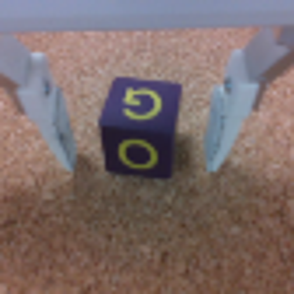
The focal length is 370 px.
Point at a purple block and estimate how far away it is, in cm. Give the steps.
Location: (141, 127)
Opposite edges: (132, 171), (144, 81)
Span in the image = √((144 − 132)² + (171 − 81)²) = 91 px
Real span ≈ 4.4 cm
Distance from the camera = focal length × real span ÷ span in the image = 370 × 4.4 ÷ 91 = 17.9 cm
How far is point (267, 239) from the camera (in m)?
0.166
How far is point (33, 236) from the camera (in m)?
0.167
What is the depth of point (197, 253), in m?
0.162
